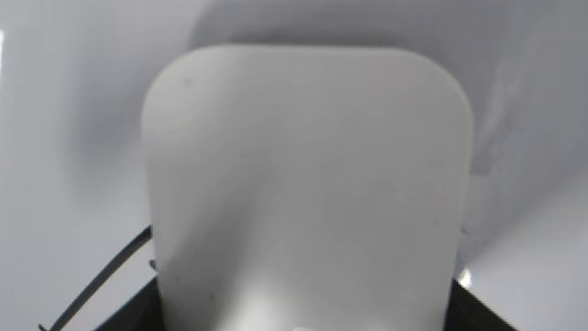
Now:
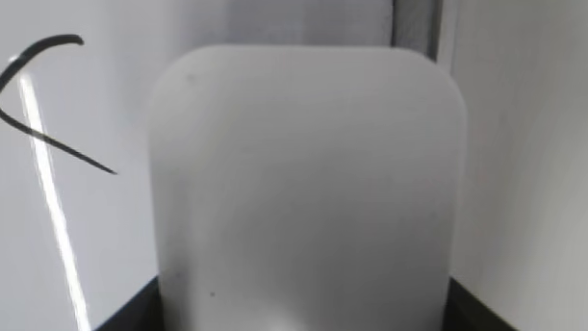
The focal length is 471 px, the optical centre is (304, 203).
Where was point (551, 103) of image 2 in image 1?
out of view
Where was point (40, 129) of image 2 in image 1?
out of view
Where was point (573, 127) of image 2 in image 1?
out of view
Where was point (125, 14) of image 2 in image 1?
out of view
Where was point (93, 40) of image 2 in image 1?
out of view
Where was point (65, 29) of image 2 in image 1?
out of view
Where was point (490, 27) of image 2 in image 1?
out of view
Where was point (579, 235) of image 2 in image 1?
out of view
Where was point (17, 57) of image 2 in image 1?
out of view
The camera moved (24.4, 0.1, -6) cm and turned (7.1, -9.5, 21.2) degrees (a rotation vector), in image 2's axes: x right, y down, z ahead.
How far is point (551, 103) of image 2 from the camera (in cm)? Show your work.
Same point in image 1: out of view, so can't triangulate
Estimated depth: about 15.8 cm
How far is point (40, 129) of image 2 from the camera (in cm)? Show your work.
Same point in image 1: out of view, so can't triangulate
Estimated depth: about 17.3 cm
